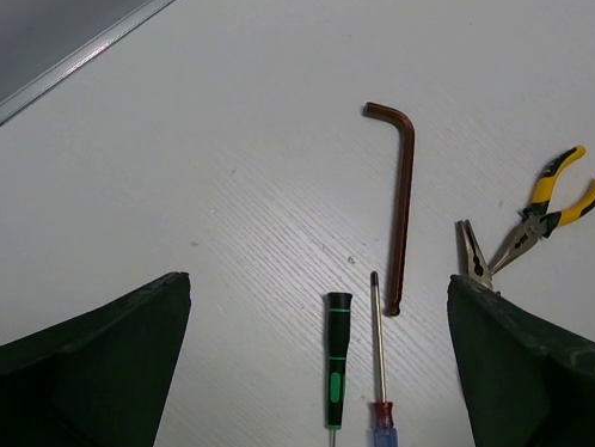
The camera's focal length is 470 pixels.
### If you extend the line from the brown L-shaped hex key at (374, 111) through the pliers at (539, 222) beyond the pliers at (539, 222), does it keep heading right or left horizontally?
A: left B: right
B: right

### Reading the photo row by row from the top, which of the green screwdriver at (337, 328) or the pliers at (539, 222) would you reach first?
A: the pliers B: the green screwdriver
A: the pliers

### After releasing the pliers at (539, 222), which way in the camera image should the wrist move to get to the green screwdriver at (337, 328), left or right?
A: right B: left
B: left

### Would a line sliding down from the top of the photo reach the green screwdriver at (337, 328) before the pliers at (539, 222)?
A: no B: yes
A: no

